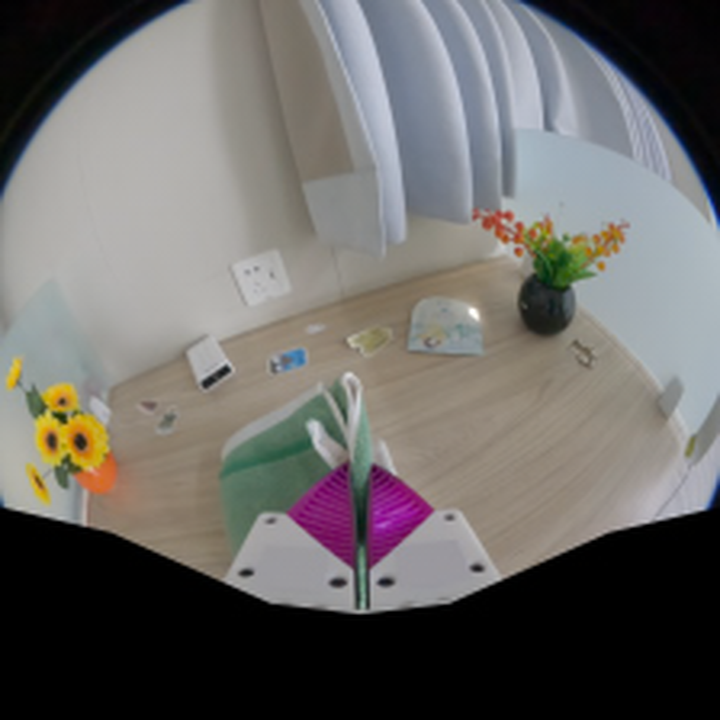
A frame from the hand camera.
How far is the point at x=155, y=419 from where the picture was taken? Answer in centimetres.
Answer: 38 centimetres.
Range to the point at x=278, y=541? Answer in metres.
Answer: 0.08 metres.
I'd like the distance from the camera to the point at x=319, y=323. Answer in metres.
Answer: 0.50 metres.
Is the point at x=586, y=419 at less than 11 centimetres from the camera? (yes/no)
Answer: No.
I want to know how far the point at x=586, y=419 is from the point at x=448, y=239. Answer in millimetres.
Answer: 433 millimetres.
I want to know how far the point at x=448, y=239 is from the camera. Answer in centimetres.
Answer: 53 centimetres.
